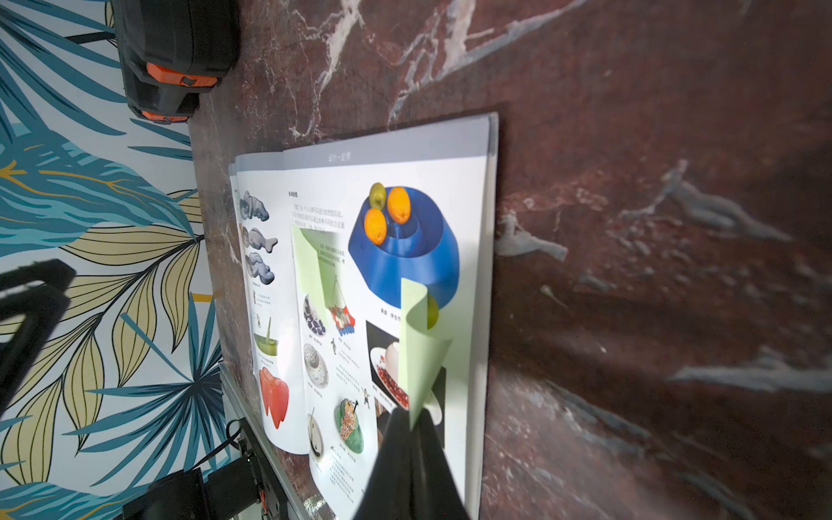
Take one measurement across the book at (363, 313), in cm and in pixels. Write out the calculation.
Real size ≈ 13.5 cm
Endpoints: (363, 136), (363, 495)
Size in the image = 495 - 136 = 359 px
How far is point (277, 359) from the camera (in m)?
0.257
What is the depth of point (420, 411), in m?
0.088
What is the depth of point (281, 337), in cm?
25.0
